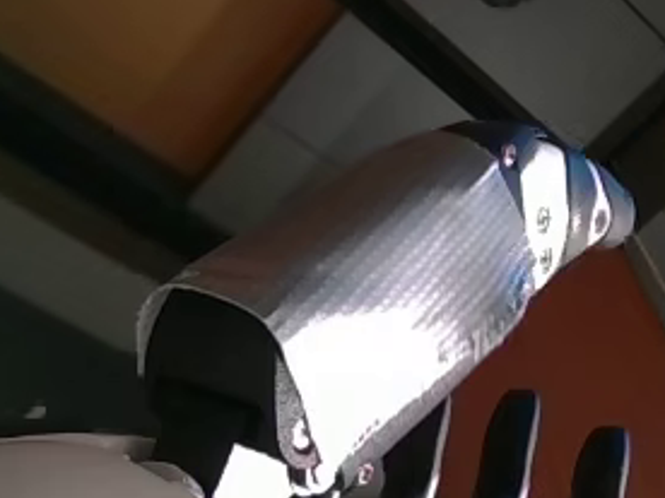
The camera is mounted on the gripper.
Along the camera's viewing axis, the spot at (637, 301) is 72.7 cm out.
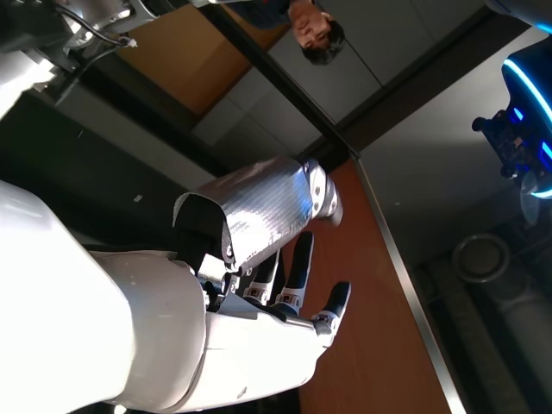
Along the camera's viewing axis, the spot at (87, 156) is 250.0 cm out.
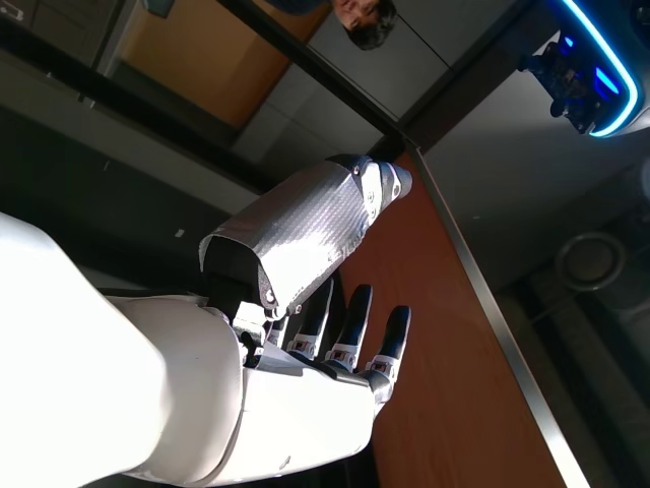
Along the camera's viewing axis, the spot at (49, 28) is 178.0 cm out.
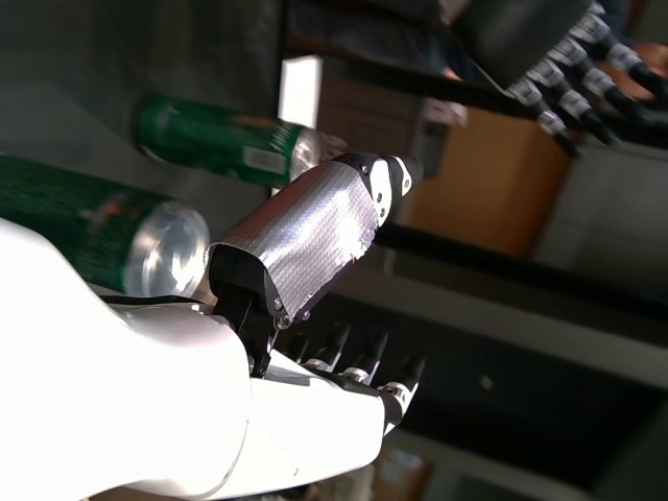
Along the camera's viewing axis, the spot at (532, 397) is 263.9 cm out.
